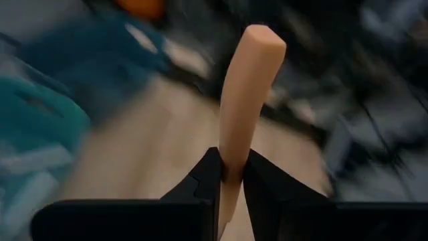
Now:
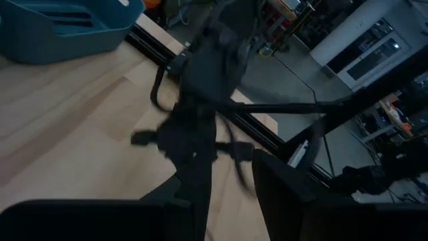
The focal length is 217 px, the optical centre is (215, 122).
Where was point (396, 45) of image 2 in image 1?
out of view
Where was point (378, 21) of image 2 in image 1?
out of view
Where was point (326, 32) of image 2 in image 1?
out of view
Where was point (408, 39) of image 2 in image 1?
out of view
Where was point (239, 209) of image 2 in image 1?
hidden
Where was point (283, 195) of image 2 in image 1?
on the gripper
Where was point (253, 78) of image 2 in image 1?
hidden
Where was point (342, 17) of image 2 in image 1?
out of view
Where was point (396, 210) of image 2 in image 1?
on the gripper
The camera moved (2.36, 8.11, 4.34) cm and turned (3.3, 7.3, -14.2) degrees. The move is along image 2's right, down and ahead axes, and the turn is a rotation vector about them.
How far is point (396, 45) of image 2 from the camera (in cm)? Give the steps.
Same point in image 1: out of view, so can't triangulate
Depth ≈ 507.4 cm
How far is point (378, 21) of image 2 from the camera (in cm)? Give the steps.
Same point in image 1: out of view, so can't triangulate
Depth ≈ 487.8 cm
